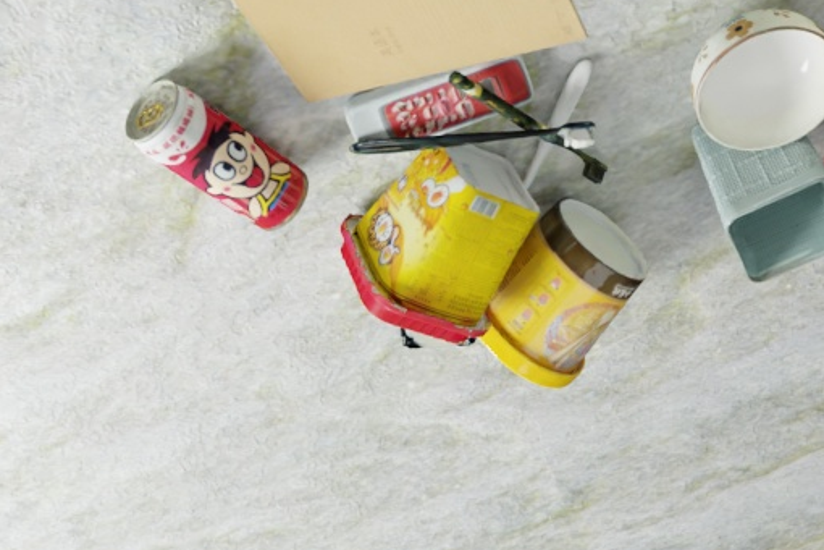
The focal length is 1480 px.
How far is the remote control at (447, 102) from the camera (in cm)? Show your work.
Edge pixels: (348, 124), (531, 84)
Actual size parallel to the image plane ≈ 13.7 cm
Size in the image = sqrt((531 - 348)^2 + (124 - 84)^2) = 187 px
Depth = focal length * actual size / size in the image = 1480 * 13.7 / 187 = 108.4 cm
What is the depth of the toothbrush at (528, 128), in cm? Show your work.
Edge pixels: (449, 78), (588, 78)
Actual size parallel to the image plane ≈ 10.3 cm
Size in the image = 588 - 449 = 139 px
Depth = focal length * actual size / size in the image = 1480 * 10.3 / 139 = 109.7 cm
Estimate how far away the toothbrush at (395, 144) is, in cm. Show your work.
Edge pixels: (359, 140), (594, 135)
Actual size parallel to the image plane ≈ 17.1 cm
Size in the image = sqrt((594 - 359)^2 + (140 - 135)^2) = 235 px
Depth = focal length * actual size / size in the image = 1480 * 17.1 / 235 = 107.7 cm
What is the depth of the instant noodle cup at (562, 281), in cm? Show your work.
Edge pixels: (612, 220), (509, 369)
Actual size parallel to the image plane ≈ 14.5 cm
Size in the image = sqrt((612 - 509)^2 + (369 - 220)^2) = 181 px
Depth = focal length * actual size / size in the image = 1480 * 14.5 / 181 = 118.6 cm
